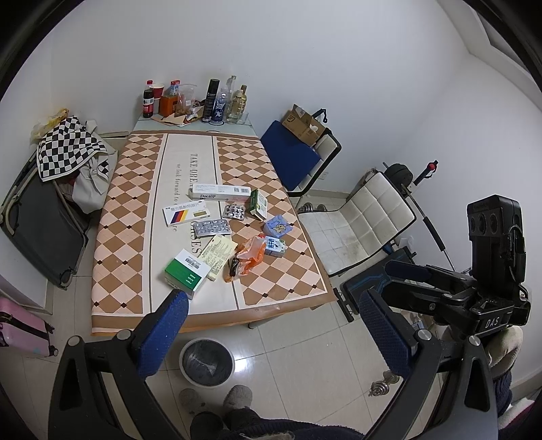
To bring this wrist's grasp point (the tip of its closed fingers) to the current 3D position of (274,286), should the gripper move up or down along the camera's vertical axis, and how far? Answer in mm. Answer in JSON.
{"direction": "down", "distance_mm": 129}

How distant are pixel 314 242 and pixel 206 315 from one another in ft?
2.632

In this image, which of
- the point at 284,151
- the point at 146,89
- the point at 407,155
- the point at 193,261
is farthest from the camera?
the point at 407,155

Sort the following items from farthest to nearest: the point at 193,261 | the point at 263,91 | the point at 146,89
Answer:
the point at 263,91
the point at 146,89
the point at 193,261

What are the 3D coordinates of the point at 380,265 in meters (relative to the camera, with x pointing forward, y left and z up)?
(1.598, -0.932, -0.313)

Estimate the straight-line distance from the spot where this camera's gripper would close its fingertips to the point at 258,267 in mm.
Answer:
477

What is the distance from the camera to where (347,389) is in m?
1.017

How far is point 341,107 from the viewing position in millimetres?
1269

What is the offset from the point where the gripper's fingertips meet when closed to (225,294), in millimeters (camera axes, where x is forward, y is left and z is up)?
(387, 122, -137)

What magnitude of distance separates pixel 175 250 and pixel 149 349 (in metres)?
0.514

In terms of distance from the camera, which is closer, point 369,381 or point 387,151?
point 369,381

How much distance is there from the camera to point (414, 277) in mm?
195

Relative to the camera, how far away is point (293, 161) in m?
1.264

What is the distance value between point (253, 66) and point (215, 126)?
1.389 ft

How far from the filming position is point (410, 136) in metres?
1.640

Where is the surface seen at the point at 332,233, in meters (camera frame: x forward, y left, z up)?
(1.248, -0.371, -0.031)

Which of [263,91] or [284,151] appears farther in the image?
[284,151]

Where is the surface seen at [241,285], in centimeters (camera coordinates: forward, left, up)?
(54.8, 8.4, -15.3)

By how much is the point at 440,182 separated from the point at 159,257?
7.164 feet

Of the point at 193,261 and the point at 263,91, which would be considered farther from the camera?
the point at 263,91

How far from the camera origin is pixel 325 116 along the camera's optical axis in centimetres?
128.4

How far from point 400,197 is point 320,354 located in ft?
3.566

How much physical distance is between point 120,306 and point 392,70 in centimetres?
196.9

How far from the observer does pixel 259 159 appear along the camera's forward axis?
0.924 metres

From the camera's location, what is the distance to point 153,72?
0.738 meters

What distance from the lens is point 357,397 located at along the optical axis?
984 millimetres

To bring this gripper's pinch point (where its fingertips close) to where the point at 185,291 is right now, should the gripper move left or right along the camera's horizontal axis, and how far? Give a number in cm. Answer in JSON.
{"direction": "left", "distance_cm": 20.2}
